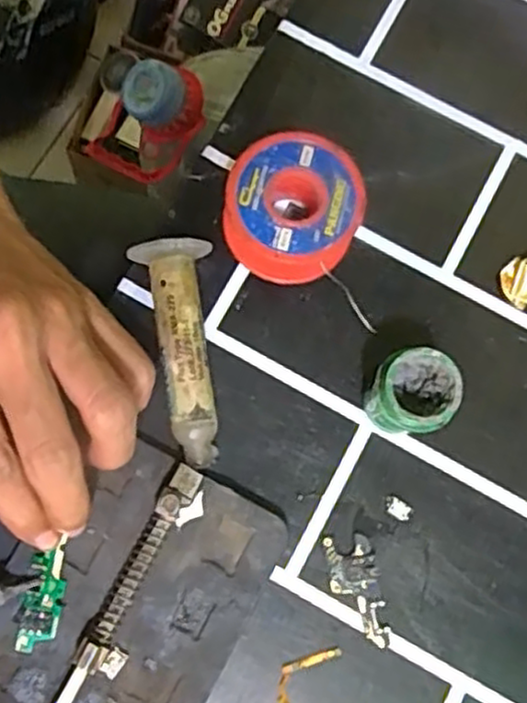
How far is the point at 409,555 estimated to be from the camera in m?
0.285

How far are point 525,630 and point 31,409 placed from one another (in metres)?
0.206

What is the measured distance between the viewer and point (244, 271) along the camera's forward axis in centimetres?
30.4

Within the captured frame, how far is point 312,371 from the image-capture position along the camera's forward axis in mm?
298

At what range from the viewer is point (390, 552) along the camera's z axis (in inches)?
11.19

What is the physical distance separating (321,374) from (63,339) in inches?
4.26

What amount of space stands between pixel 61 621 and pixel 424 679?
0.455ft

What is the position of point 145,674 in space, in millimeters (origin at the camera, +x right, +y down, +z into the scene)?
(-43, 118, 259)

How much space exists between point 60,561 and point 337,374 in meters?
0.131

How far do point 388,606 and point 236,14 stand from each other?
960 mm

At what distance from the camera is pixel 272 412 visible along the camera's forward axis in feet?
0.962

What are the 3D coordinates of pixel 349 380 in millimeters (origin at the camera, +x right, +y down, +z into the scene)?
(34, 12, 298)

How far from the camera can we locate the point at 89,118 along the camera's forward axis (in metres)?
1.010

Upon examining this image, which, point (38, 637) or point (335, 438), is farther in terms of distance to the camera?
point (335, 438)

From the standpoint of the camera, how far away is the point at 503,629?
0.285 meters

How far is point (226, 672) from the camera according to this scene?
26.7 cm

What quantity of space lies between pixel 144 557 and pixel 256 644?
5.5 centimetres

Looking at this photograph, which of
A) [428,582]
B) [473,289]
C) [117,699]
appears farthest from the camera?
[473,289]

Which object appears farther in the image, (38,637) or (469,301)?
(469,301)

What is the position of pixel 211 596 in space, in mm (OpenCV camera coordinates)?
(-20, 92, 268)

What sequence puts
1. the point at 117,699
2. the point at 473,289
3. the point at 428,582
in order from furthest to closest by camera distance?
the point at 473,289 → the point at 428,582 → the point at 117,699

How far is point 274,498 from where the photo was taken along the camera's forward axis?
28.6 cm

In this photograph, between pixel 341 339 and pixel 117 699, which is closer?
pixel 117 699
